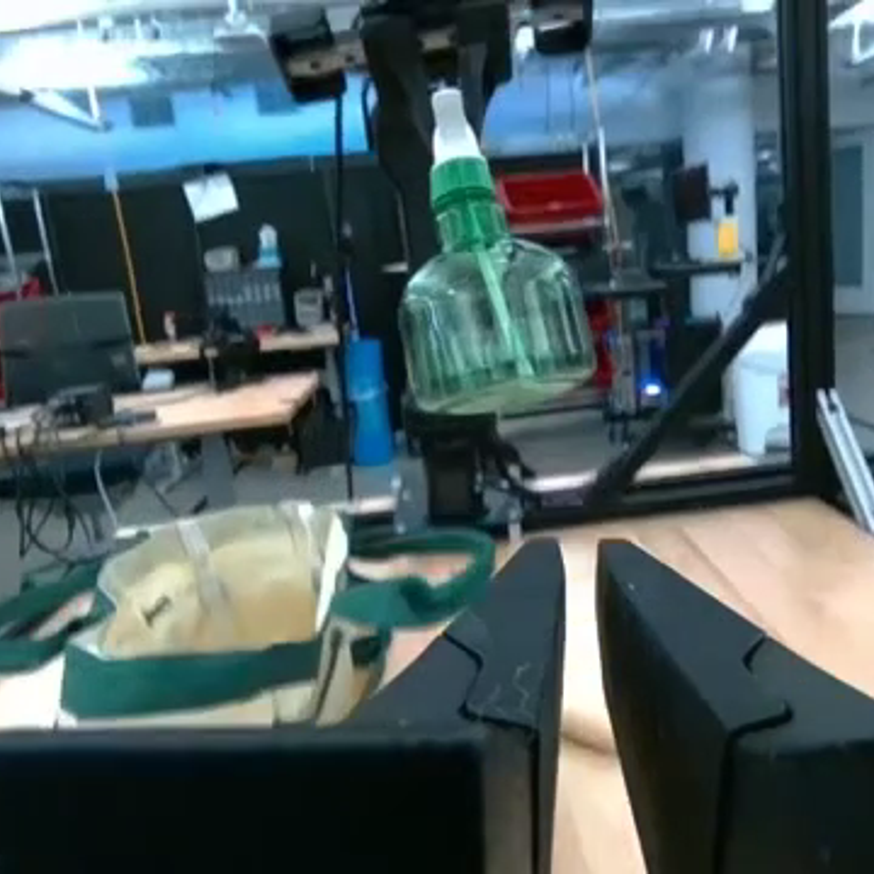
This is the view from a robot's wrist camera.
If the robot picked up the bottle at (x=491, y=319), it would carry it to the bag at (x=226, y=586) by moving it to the left in the frame.
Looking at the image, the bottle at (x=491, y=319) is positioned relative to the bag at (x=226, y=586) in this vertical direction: up.
